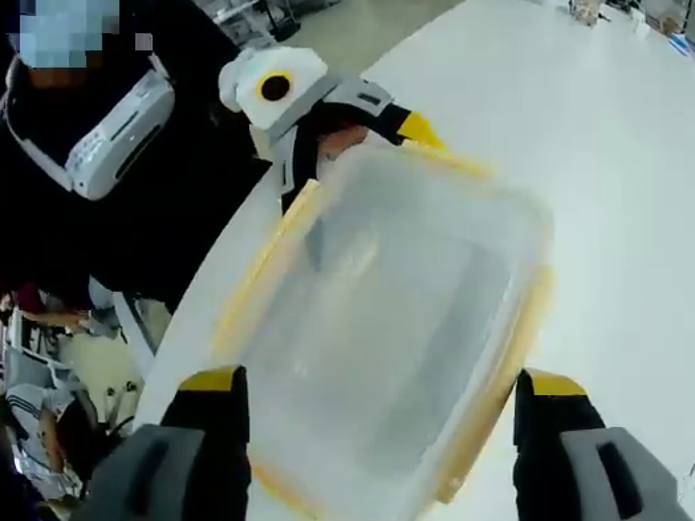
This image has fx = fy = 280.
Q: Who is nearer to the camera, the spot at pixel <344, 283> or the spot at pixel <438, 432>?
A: The spot at pixel <438, 432>.
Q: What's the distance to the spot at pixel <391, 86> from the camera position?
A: 31.7 centimeters.
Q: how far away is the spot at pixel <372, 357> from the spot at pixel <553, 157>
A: 25.8 centimeters.
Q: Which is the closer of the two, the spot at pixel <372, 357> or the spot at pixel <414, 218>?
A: The spot at pixel <372, 357>.
